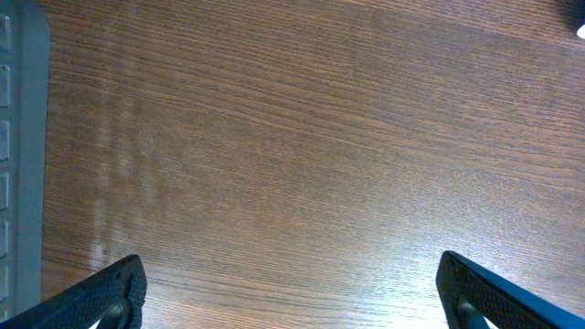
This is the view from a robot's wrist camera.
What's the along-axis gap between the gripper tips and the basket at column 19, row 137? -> 0.140 m from the fingertips.
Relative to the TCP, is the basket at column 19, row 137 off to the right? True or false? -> False
